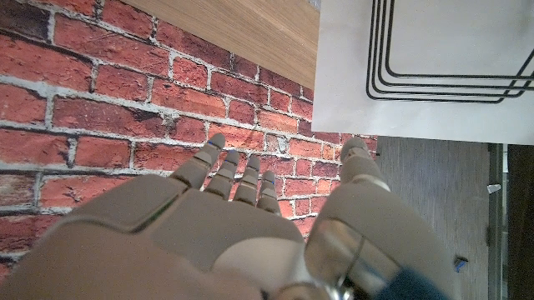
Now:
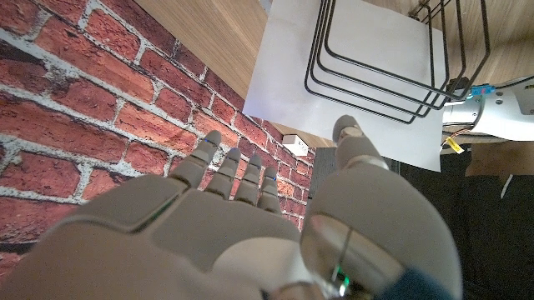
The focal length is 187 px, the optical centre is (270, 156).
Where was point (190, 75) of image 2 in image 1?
[247, 80]
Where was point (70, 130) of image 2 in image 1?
[185, 156]
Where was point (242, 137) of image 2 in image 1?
[300, 120]
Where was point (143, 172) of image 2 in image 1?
[233, 173]
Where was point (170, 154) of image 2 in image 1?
[248, 154]
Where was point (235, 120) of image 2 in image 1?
[292, 106]
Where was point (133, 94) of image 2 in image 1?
[212, 115]
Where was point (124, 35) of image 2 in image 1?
[196, 69]
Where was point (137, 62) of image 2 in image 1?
[209, 87]
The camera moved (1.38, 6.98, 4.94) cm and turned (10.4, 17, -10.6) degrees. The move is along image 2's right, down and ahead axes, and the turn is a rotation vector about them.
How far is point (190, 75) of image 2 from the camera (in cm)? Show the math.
Same point in image 1: (247, 80)
Lens distortion: small, but non-square pixels can throw off triangulation
Depth ≈ 52.0 cm
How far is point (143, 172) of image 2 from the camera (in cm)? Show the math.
Same point in image 1: (233, 173)
Lens distortion: small
Corrected for the turn = (233, 173) rotated by (-10.4, -17, 10.6) degrees = (161, 198)
Parallax in y = 198 - 172 = 26 px
Pixels from centre = 198 - 156 = 42 px
Depth = (focal length × move down - pixels from centre × move ahead) / parallax = (187 × 6.98 - 42 × 4.94) / 26 = (1305.26 - 207.48) / 26 = 1097.78 / 26 = 42.2 cm
